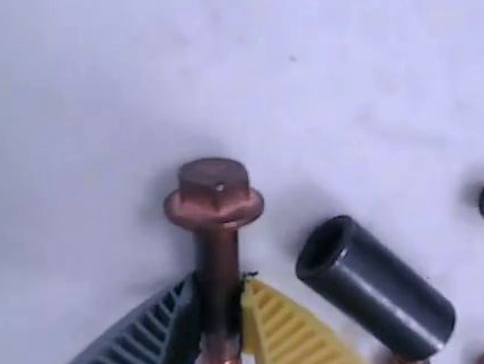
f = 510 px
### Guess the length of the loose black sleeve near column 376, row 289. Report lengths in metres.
About 0.039 metres, I think.

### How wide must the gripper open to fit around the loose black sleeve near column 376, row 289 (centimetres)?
Something like 1.7 centimetres.

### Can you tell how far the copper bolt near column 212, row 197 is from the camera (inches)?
Its depth is about 4.0 inches.

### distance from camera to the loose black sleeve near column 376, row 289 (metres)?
Its depth is about 0.112 metres.

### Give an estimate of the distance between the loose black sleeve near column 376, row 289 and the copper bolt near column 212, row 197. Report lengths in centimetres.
It comes to 4.2 centimetres.

